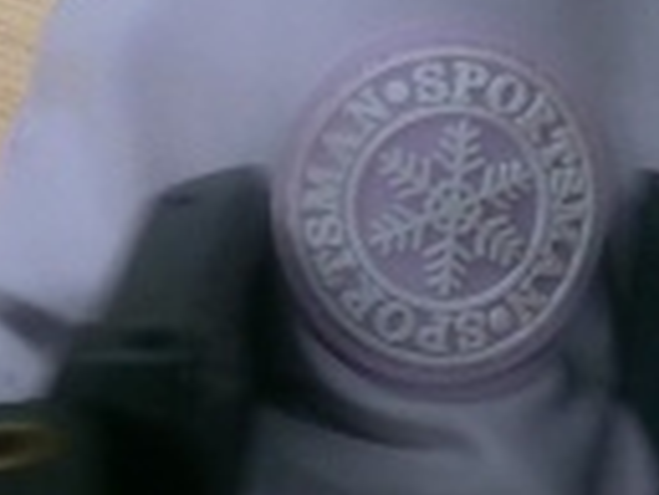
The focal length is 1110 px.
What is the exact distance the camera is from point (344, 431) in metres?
0.098

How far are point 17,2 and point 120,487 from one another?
92mm

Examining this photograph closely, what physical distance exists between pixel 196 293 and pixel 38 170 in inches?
1.74

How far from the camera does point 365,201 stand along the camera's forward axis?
0.310 feet

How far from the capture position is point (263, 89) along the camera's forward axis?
0.104m

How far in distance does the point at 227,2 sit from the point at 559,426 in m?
0.051

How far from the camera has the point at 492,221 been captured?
9.5 centimetres

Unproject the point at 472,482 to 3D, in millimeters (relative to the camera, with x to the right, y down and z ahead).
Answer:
(12, 20, 95)

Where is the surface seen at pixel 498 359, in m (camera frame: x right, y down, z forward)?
(0.014, 0.009, 0.094)

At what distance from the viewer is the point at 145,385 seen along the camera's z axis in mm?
72

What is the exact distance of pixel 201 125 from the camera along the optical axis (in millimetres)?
108

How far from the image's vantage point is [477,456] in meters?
0.096

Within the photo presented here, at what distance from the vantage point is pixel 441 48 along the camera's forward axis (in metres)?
0.097

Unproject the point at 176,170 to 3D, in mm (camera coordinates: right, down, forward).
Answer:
(-15, -7, 108)

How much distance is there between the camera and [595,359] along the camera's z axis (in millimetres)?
99
